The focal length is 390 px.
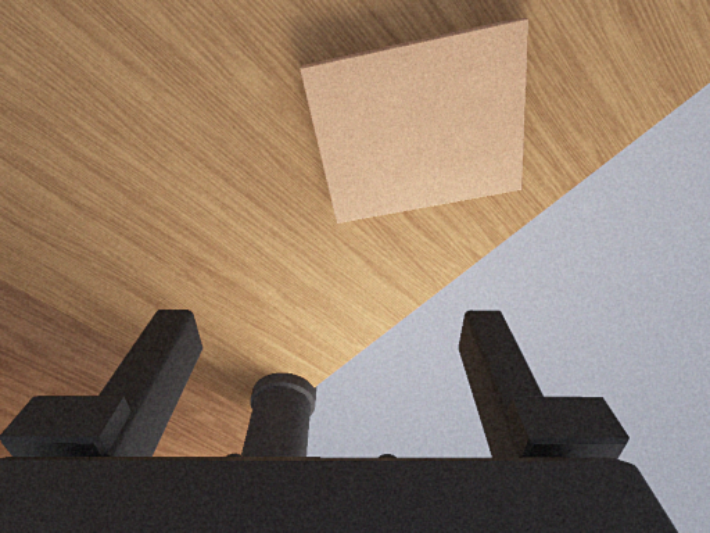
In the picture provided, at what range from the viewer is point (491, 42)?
12.04 inches

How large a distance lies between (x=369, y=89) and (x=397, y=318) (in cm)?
27.0

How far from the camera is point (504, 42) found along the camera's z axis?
306mm

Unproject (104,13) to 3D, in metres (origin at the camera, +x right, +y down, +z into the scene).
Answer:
(-0.200, -0.202, 0.312)

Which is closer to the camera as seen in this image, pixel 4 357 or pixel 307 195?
pixel 307 195

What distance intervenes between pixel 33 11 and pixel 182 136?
136 millimetres

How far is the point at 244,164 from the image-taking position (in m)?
0.38

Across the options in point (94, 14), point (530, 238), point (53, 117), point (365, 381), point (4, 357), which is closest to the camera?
point (94, 14)

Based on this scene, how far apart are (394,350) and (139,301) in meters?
1.17

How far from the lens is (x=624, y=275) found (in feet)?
4.44

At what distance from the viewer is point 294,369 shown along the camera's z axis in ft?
1.74

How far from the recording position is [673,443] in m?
1.89

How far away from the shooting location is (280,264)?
441mm

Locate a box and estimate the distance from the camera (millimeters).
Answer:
(422,120), 336 millimeters

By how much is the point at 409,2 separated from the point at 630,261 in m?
1.36

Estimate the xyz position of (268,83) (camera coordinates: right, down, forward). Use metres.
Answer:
(-0.076, -0.160, 0.342)

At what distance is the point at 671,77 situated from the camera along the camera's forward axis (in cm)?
34.6
